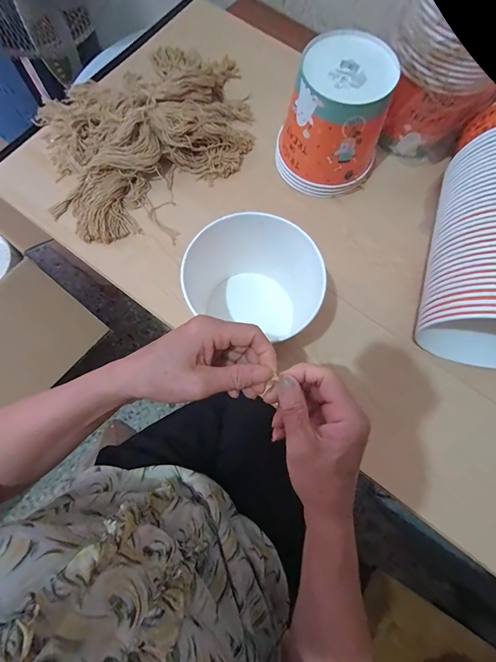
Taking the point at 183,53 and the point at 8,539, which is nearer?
the point at 8,539

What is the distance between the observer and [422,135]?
0.546 m

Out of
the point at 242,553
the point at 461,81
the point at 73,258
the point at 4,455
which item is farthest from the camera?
the point at 73,258

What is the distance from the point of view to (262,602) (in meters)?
0.375

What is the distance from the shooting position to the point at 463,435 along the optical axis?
470 millimetres

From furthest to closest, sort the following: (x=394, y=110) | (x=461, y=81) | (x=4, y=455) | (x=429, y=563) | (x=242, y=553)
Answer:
(x=429, y=563) > (x=394, y=110) > (x=461, y=81) > (x=242, y=553) > (x=4, y=455)

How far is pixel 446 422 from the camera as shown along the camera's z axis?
1.588ft

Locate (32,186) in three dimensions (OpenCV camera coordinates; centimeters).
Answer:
(-36.6, -24.6, 56.4)

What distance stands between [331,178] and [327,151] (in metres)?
0.055

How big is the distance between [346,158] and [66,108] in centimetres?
48.6

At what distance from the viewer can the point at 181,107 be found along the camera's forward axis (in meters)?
0.531

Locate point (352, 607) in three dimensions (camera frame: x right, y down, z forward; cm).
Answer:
(8.8, 23.1, 27.7)

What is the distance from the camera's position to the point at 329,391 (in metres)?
0.282

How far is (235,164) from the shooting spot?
572 mm

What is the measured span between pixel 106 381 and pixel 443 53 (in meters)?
0.554

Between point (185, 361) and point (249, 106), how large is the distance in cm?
55.7

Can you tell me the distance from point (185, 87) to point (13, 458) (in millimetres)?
585

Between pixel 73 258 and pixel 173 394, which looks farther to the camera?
pixel 73 258

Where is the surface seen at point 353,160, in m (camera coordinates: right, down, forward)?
(0.161, -0.261, 0.509)

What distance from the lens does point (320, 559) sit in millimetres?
281

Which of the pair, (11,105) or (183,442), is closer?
(183,442)

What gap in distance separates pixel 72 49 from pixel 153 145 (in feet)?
1.578

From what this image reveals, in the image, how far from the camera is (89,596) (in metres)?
0.239
